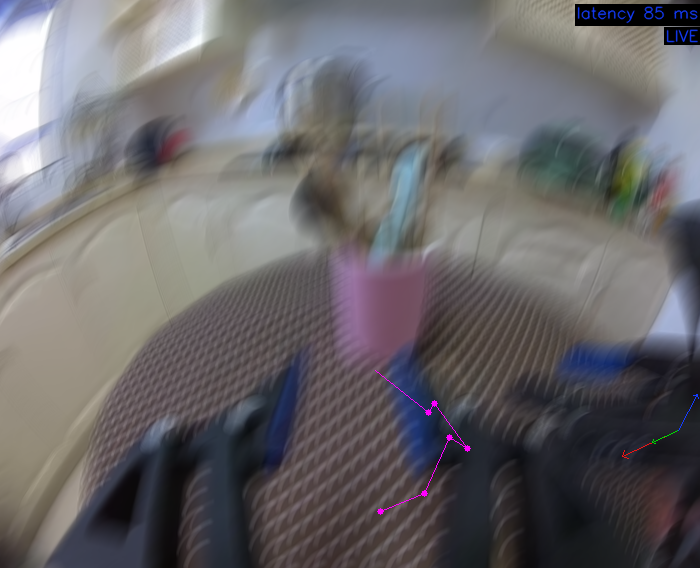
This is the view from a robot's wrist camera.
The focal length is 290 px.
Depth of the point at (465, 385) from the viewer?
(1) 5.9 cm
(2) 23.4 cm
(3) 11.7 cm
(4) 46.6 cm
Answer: 2
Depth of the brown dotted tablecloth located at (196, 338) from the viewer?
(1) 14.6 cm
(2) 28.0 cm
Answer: 2
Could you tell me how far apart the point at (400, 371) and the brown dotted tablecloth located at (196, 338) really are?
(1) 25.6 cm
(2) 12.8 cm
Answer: 1
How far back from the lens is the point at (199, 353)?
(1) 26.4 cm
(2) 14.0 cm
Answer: 1
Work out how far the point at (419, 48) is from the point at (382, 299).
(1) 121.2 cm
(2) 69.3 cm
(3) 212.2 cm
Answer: 1
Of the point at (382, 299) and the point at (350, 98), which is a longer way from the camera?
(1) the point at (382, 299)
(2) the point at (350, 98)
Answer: 2
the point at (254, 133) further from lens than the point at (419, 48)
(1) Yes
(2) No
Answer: 1
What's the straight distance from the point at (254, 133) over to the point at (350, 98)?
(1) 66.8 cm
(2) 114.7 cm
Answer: 1
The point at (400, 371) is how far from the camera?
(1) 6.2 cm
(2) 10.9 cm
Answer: 2
